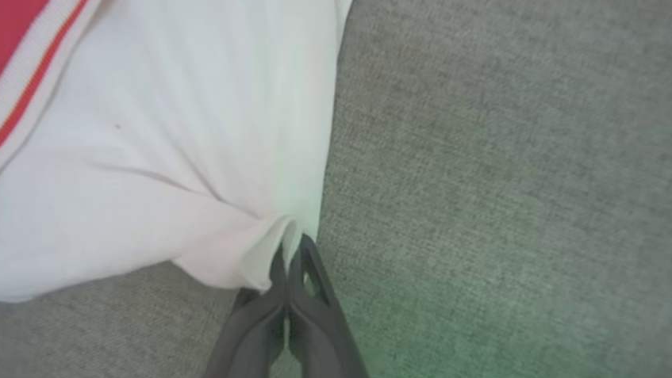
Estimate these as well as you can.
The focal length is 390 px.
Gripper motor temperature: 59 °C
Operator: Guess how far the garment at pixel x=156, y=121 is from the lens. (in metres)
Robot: approximately 0.100 m
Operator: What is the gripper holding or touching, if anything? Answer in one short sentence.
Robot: The gripper is pinching a fold of white cloth.
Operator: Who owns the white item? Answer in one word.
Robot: Unknown
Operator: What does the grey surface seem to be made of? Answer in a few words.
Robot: Woven fabric
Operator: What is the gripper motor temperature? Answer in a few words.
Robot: 59 °C
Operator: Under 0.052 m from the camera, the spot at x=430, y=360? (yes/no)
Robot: no
